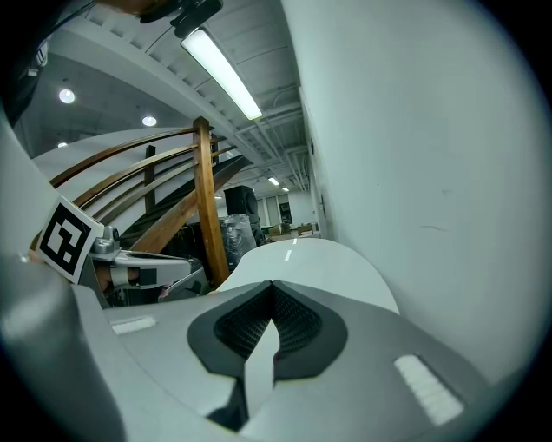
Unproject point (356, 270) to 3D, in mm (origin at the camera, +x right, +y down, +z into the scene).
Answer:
(258, 159, 372)

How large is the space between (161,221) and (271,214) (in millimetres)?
3348

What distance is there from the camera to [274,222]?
408.9cm

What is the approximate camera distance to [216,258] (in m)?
1.245

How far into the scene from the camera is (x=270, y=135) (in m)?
1.979

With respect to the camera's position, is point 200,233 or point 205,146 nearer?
point 205,146

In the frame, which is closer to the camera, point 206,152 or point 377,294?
point 377,294

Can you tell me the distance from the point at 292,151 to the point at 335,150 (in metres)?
2.041

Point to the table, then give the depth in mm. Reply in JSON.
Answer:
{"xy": [318, 259], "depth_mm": 542}

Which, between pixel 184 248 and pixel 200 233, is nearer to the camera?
pixel 184 248

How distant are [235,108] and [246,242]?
188.6cm

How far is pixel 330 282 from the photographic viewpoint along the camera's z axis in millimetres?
350

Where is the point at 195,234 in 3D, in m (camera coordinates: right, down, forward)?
(-1.081, 0.177, 1.612)

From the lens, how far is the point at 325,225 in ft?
6.569

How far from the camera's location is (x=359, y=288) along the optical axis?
0.929 feet

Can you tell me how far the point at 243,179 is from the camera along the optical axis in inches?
129.42

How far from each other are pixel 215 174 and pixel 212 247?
0.995 meters

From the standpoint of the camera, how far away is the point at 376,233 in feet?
1.092
